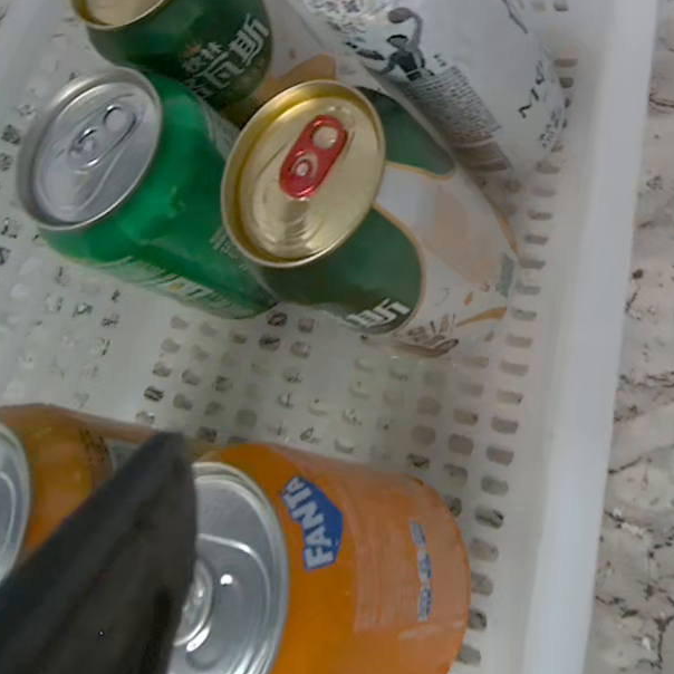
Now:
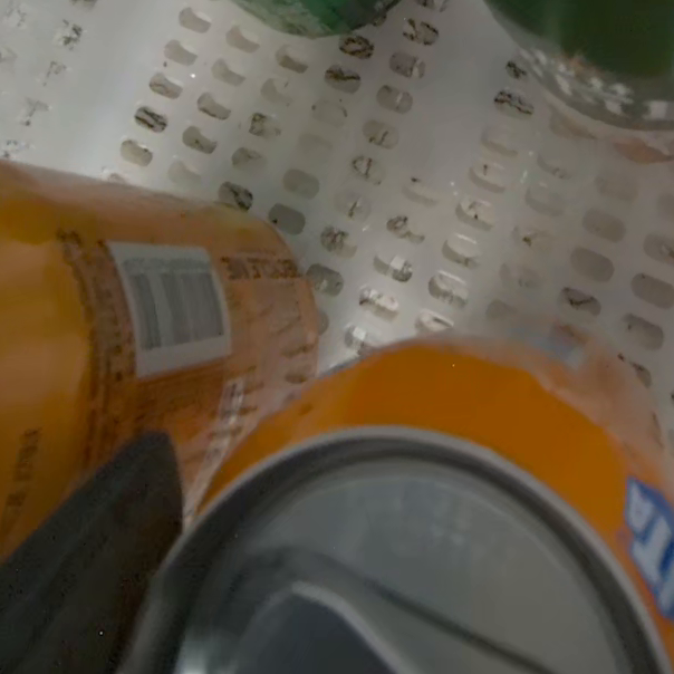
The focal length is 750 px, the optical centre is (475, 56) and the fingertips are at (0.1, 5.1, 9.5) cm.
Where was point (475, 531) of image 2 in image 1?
[226, 500]
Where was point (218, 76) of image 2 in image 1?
[194, 356]
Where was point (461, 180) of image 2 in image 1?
[344, 395]
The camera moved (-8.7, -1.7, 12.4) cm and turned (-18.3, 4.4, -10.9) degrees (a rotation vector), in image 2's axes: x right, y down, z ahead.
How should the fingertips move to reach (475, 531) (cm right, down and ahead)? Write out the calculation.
In image 1: (226, 500)
Lens distortion: small, but non-square pixels can throw off triangulation
Depth by eye ≈ 7.0 cm
Right of the camera ≈ 0.0 cm
Down from the camera ≈ 4.2 cm
Offset = (right, down, depth) - fingertips = (0.0, 4.2, 7.0) - (0.1, 5.1, 9.5) = (-0.1, -0.9, -2.5) cm
Would the fingertips close on that exact spot? no
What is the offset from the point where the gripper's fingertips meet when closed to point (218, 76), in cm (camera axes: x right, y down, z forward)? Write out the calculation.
In image 1: (194, 356)
Lens distortion: small
Corrected for the turn = (194, 356) rotated by (18.3, -4.4, 10.9) degrees = (117, 48)
Parallax in x = 117 - 218 = -101 px
Pixels from centre = 117 - 475 = -358 px
Depth = (focal length · move right - pixels from centre · move ahead) / parallax = (750 · (-8.7) - (-358) · 12.4) / (-101) = (-6525 - (-4439.2)) / (-101) = -2085.8 / (-101) = 20.7 cm
Right of the camera = (x - centre x) · depth / focal length = (218 - 475) · 20.7 / 750 = -7.1 cm
Down from the camera = (y - centre y) · depth / focal length = (76 - 56) · 20.7 / 750 = 0.6 cm
Offset = (right, down, depth) - fingertips = (-7.1, 0.6, 20.7) - (0.1, 5.1, 9.5) = (-7.2, -4.5, 11.2) cm
Would the fingertips close on that exact spot? no
